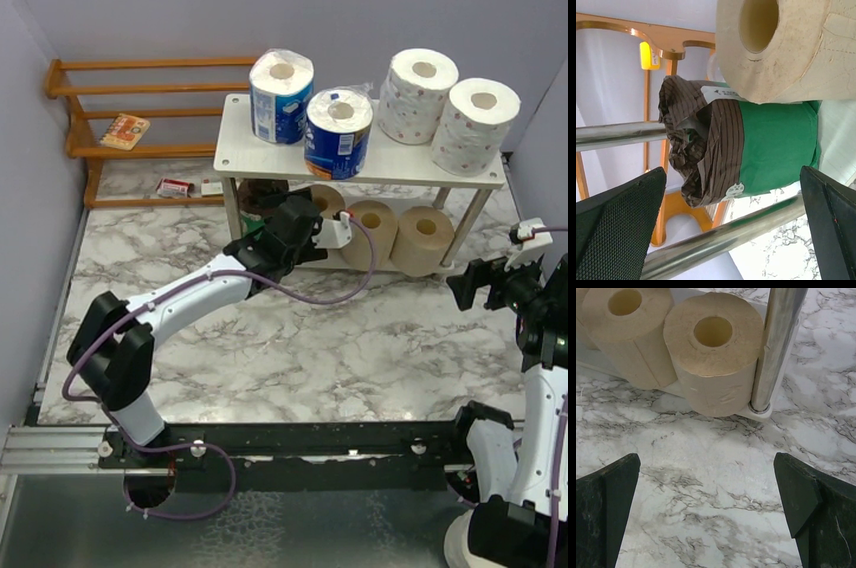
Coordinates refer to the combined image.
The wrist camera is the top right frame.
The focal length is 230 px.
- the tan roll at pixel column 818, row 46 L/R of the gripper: right
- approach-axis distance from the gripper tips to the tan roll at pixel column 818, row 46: 2.9 cm
